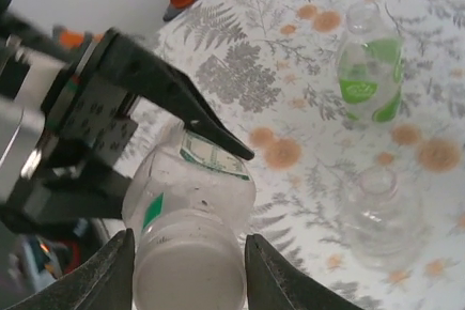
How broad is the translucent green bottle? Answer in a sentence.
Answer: I'd say 2.4 inches.
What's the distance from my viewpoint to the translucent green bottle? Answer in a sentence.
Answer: The translucent green bottle sits about 15.8 inches away.
